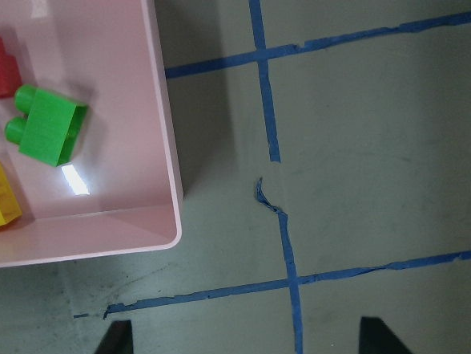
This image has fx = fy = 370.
Horizontal alignment with the green block at pixel column 50, row 127 requires moving which way, left or right?
left
From the gripper's perspective, how far above or below its aim is the green block at pixel column 50, row 127? (Unit: cm)
up: 10.2
What is the depth value of the green block at pixel column 50, row 127? (Unit: cm) Number only.
34.1
